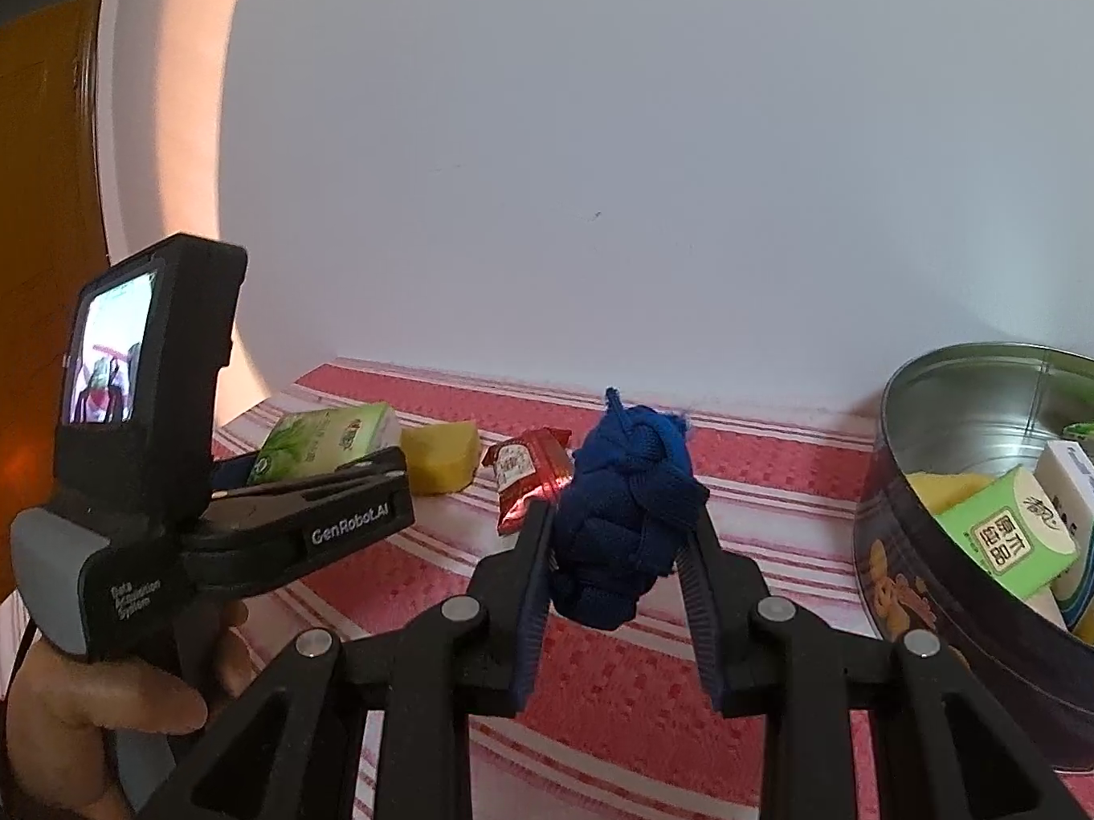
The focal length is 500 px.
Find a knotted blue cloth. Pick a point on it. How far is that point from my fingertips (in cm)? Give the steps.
Where the fingertips would meet: pixel (620, 527), depth ≈ 12.9 cm
Knotted blue cloth: pixel (631, 502), depth ≈ 11.0 cm
Ahead = object depth − fingertip depth = 11.0 − 12.9 = -1.9 cm
Right of the fingertips ≈ 0.2 cm
Down from the fingertips ≈ -1.1 cm
Straight-line distance = √(ahead² + right² + down²) = √((-1.9)² + 0.2² + (-1.1)²) = 2.2 cm
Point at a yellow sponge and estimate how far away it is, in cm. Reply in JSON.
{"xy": [444, 451], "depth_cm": 29.5}
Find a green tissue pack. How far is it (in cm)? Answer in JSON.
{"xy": [310, 441], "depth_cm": 21.0}
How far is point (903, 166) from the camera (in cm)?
23.4
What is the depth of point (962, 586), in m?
0.112
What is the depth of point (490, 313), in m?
0.411
